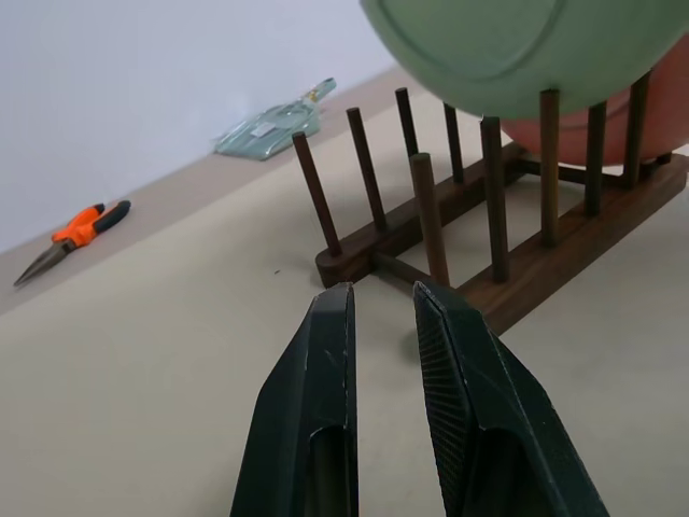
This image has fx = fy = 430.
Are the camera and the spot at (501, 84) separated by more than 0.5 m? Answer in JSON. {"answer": false}
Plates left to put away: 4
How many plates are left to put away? 4 plates
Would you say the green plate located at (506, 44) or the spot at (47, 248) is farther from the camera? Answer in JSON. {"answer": "spot at (47, 248)"}
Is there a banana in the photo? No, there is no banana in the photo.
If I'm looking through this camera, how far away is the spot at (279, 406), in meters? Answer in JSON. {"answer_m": 0.063}
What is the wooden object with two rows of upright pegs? It is a wooden dish rack.
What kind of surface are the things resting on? They are resting on a flat, pale, cream-coloured surface.
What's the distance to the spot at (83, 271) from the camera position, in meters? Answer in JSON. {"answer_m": 0.404}
